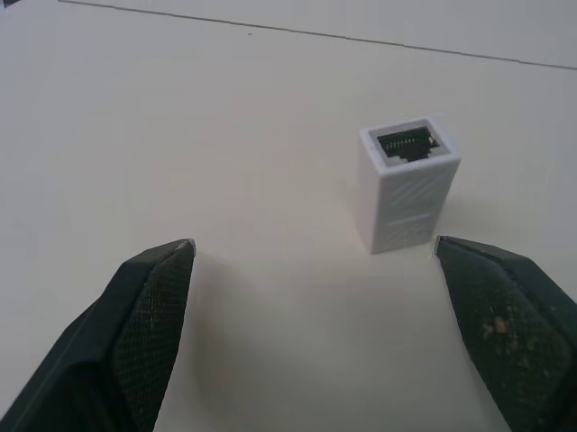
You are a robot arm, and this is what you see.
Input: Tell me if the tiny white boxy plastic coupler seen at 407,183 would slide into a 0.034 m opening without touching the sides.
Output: Yes.
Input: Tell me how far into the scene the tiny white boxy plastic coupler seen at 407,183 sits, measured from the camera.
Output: Around 8.6 cm.
